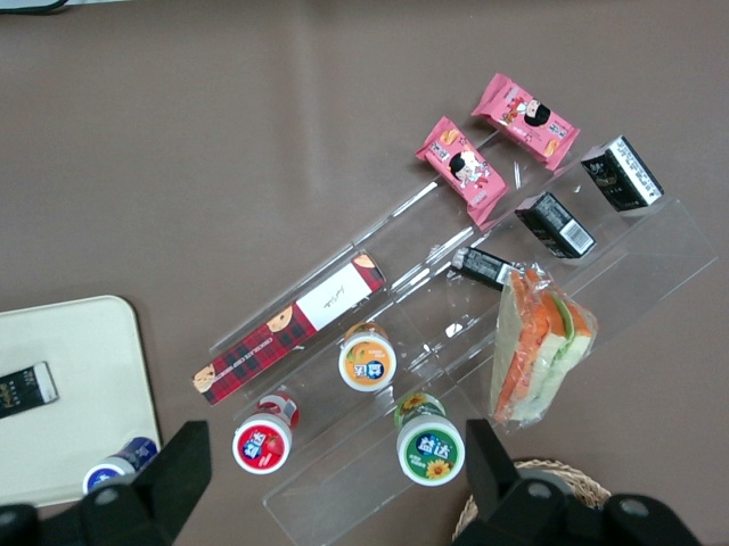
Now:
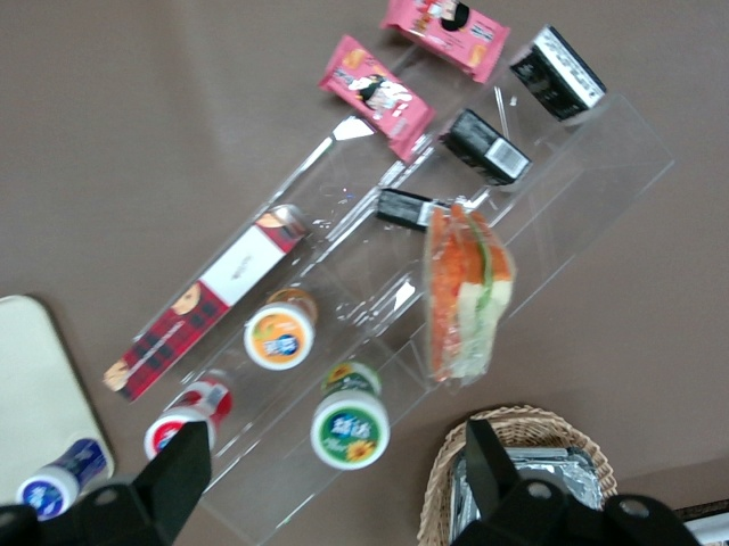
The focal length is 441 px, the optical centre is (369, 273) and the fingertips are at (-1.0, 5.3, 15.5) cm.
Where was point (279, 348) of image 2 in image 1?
[367, 372]
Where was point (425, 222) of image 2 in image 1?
[502, 280]
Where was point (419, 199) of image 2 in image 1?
[499, 261]
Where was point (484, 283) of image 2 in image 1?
[568, 337]
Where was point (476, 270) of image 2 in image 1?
[559, 325]
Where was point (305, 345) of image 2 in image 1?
[389, 372]
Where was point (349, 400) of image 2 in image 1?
[435, 423]
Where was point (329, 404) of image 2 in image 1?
[417, 424]
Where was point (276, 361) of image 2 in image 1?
[362, 383]
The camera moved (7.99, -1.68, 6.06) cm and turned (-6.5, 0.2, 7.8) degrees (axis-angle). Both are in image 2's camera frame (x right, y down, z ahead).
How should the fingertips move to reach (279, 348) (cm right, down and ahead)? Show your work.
Same point in image 1: (367, 372)
Lens distortion: small
Corrected for the turn = (367, 372) rotated by (6.5, -0.2, -7.8) degrees = (375, 320)
Shift in x = 375 - 279 = 96 px
Pixels from centre = 375 - 369 = 6 px
Depth = (focal length * move right - pixels from centre * move ahead) / shift = (441 * 7.99 - 6 * 6.06) / 96 = (3523.59 - 36.36) / 96 = 3487.23 / 96 = 36.3 cm
Right of the camera = (x - centre x) * depth / focal length = (279 - 369) * 36.3 / 441 = -7.4 cm
Down from the camera = (y - centre y) * depth / focal length = (348 - 273) * 36.3 / 441 = 6.2 cm
Offset = (right, down, depth) - fingertips = (-7.4, 6.2, 36.3) - (-1.0, 5.3, 15.5) = (-6.4, 0.9, 20.8) cm
Between the fingers? no
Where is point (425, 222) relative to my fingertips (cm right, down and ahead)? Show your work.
Same point in image 1: (502, 280)
Lens distortion: small
Corrected for the turn = (502, 280) rotated by (6.5, -0.2, -7.8) degrees = (498, 212)
Shift in x = 498 - 425 = 73 px
Pixels from centre = 498 - 369 = 129 px
Depth = (focal length * move right - pixels from centre * move ahead) / shift = (441 * 7.99 - 129 * 6.06) / 73 = (3523.59 - 781.74) / 73 = 2741.85 / 73 = 37.6 cm
Right of the camera = (x - centre x) * depth / focal length = (425 - 369) * 37.6 / 441 = 4.8 cm
Down from the camera = (y - centre y) * depth / focal length = (222 - 273) * 37.6 / 441 = -4.3 cm
Offset = (right, down, depth) - fingertips = (4.8, -4.3, 37.6) - (-1.0, 5.3, 15.5) = (5.8, -9.6, 22.1) cm
Between the fingers? no
